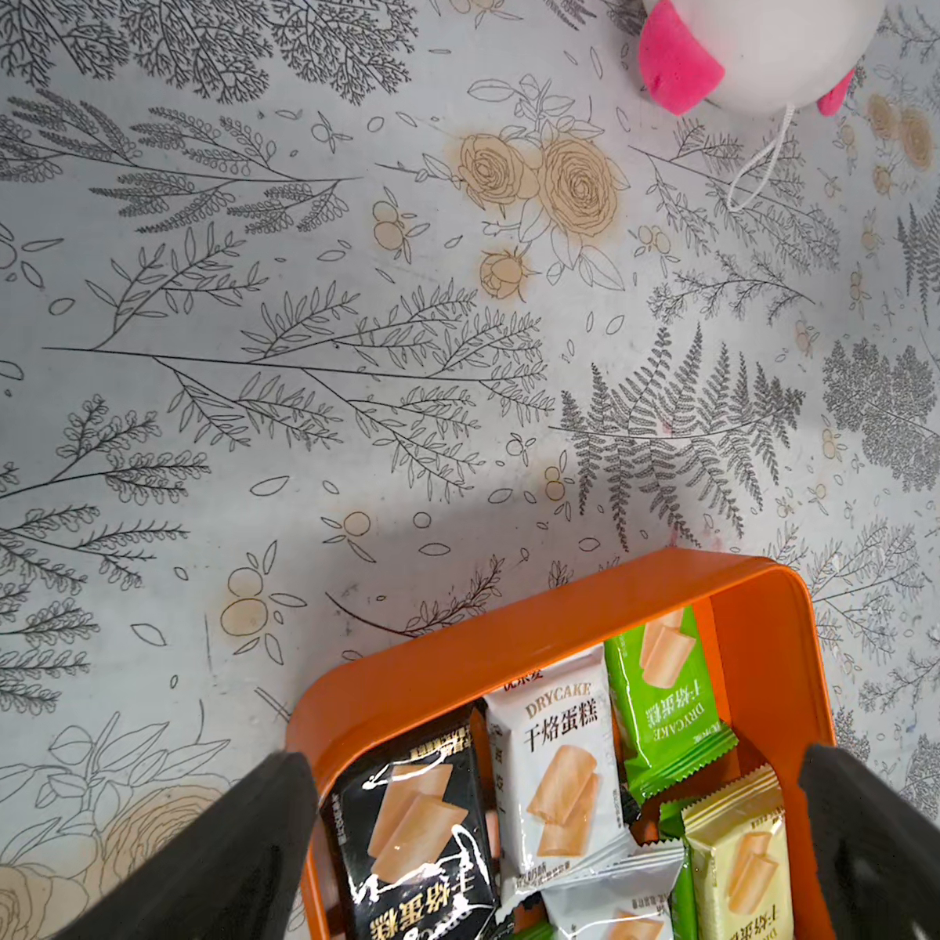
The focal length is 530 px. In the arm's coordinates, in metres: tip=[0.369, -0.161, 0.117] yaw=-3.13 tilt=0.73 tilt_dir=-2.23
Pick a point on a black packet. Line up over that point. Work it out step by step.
Black packet: at (440, 902)
Where the gripper would land: (455, 692)
Gap right in the image ≈ 0.004 m
Gap up in the image ≈ -0.064 m
Image right, in the arm's axes = (cos(yaw), sin(yaw)) = (cos(-3.13), sin(-3.13)) = (-1.000, -0.012)
Image up, in the arm's axes = (-sin(yaw), cos(yaw)) = (0.012, -1.000)
Move = gap right × image right + gap up × image up = 0.004 × (-1.000, -0.012) + (-0.064) × (0.012, -1.000) = (-0.005, 0.064) m
Goal = tip + move = (0.369, -0.161) + (-0.005, 0.064) = (0.364, -0.097) m
Length of the move = √((-0.005)² + 0.064²) = 0.064 m
Lined up before the move (within 0.02 m)? 0.064 ≥ 0.02, so no
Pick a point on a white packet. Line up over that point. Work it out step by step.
White packet: at (565, 833)
Where the gripper would land: (455, 692)
Gap right in the image ≈ 0.045 m
Gap up in the image ≈ -0.055 m
Image right, in the arm's axes = (cos(yaw), sin(yaw)) = (cos(-3.13), sin(-3.13)) = (-1.000, -0.012)
Image up, in the arm's axes = (-sin(yaw), cos(yaw)) = (0.012, -1.000)
Move = gap right × image right + gap up × image up = 0.045 × (-1.000, -0.012) + (-0.055) × (0.012, -1.000) = (-0.046, 0.054) m
Goal = tip + move = (0.369, -0.161) + (-0.046, 0.054) = (0.323, -0.107) m
Length of the move = √((-0.046)² + 0.054²) = 0.071 m
Lined up before the move (within 0.02 m)? 0.071 ≥ 0.02, so no
